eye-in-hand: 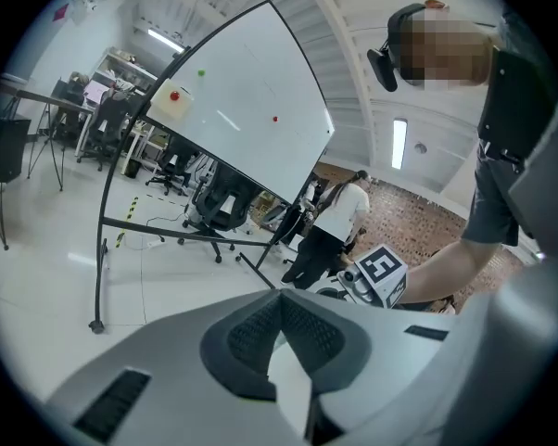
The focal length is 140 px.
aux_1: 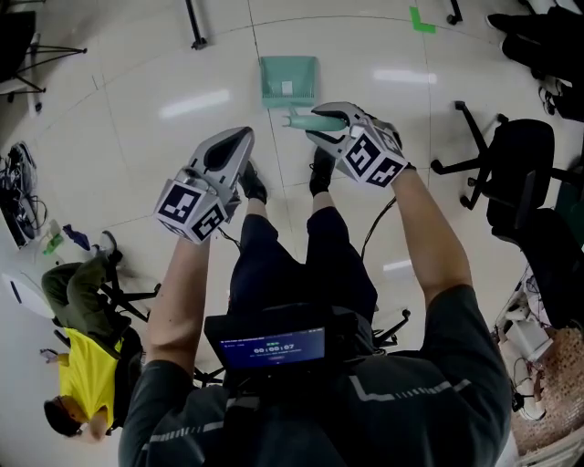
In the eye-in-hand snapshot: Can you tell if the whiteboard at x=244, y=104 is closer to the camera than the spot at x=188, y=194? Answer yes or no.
Yes
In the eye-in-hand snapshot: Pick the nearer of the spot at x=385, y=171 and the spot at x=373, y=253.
spot at x=373, y=253
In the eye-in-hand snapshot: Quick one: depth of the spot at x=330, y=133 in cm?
136
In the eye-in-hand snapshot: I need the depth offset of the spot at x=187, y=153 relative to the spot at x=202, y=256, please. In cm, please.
78
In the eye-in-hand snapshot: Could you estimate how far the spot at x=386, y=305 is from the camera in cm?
17
